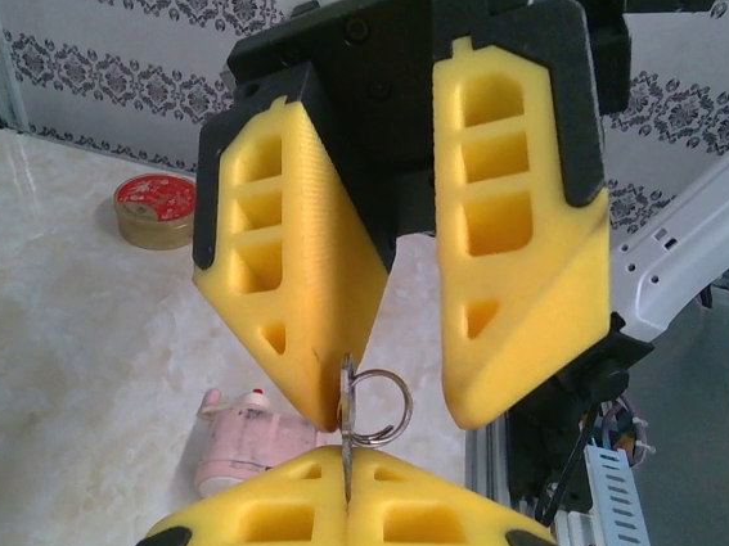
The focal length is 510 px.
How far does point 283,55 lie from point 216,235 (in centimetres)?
4.7

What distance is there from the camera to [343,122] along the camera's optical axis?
0.130 m

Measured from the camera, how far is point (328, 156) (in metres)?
0.117

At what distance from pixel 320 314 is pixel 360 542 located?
4.7cm

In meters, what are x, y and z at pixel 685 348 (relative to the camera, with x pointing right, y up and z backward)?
(0.395, -0.094, -0.626)

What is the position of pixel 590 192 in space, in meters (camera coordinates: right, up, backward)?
(0.032, 0.012, -0.073)

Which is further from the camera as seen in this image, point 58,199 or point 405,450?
point 58,199

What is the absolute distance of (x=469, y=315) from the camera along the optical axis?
0.079 meters

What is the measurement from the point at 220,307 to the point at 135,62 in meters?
0.717

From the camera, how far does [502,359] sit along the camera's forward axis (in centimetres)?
7.6

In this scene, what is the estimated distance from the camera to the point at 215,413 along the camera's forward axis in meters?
0.417

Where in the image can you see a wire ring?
[387, 402]

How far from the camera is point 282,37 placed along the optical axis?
115mm

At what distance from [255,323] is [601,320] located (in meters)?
0.058

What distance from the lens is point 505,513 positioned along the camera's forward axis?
0.068m

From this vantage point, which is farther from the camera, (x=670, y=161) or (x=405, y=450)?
(x=670, y=161)

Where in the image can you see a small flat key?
(347, 402)

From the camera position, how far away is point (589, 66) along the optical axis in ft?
0.265

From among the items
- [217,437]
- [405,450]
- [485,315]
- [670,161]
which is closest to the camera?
[485,315]
